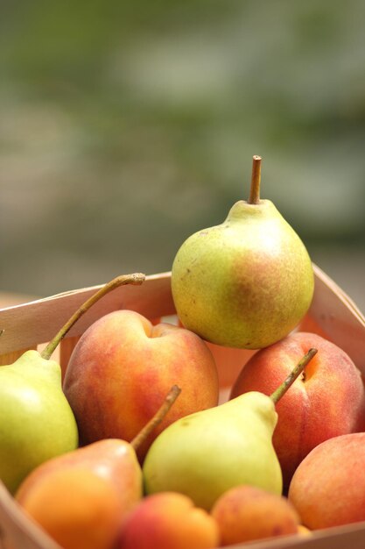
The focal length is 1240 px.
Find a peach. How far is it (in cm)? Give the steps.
Position in the image: (136, 375)
Endpoints: (66, 393), (213, 358)
Size in the image = sqrt((213 - 66)^2 + (393 - 358)^2) = 151 px
Physical size: about 6.9 cm
Depth = focal length * physical size / size in the image = 1240 * 6.9 / 151 = 56.7 cm
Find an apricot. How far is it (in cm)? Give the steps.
Position in the image: (253, 515)
Endpoints: (211, 513), (298, 516)
Size in the image = sqrt((298 - 211)^2 + (516 - 513)^2) = 87 px
Physical size: about 3.3 cm
Depth = focal length * physical size / size in the image = 1240 * 3.3 / 87 = 47.0 cm
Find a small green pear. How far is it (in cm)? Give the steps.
Position in the image: (243, 275)
Endpoints: (219, 344), (259, 158)
Size in the image = sqrt((259 - 219)^2 + (344 - 158)^2) = 190 px
Physical size: about 9.0 cm
Depth = focal length * physical size / size in the image = 1240 * 9.0 / 190 = 58.7 cm
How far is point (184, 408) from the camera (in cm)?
56.1
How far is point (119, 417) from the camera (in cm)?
56.0
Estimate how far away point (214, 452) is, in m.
0.498
